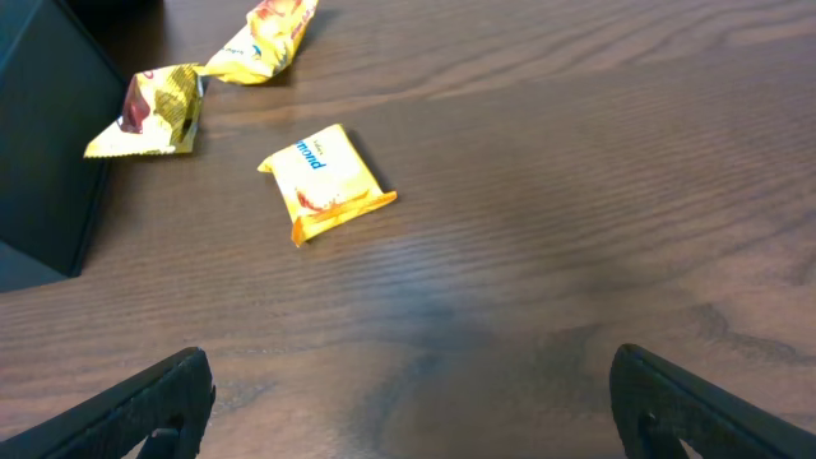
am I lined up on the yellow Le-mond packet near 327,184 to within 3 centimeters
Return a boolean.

false

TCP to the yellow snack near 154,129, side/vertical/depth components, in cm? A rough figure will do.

left 16 centimeters, up 2 centimeters, forward 19 centimeters

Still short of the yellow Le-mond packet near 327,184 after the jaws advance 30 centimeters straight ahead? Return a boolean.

false

